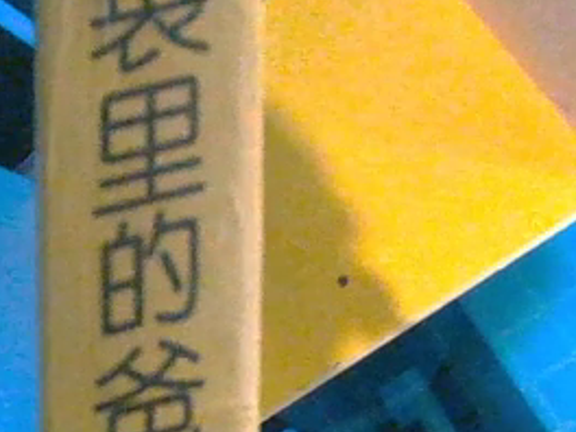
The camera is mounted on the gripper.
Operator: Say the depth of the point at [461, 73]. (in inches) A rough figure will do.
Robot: 18 in.
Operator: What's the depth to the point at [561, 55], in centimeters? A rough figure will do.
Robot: 32 cm.
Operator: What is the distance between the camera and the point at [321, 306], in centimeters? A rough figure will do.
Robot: 45 cm.
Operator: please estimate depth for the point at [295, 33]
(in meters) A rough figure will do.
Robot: 0.48 m.
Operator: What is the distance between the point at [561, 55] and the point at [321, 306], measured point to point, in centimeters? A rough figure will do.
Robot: 18 cm.
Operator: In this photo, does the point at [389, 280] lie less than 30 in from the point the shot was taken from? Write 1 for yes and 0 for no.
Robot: 1
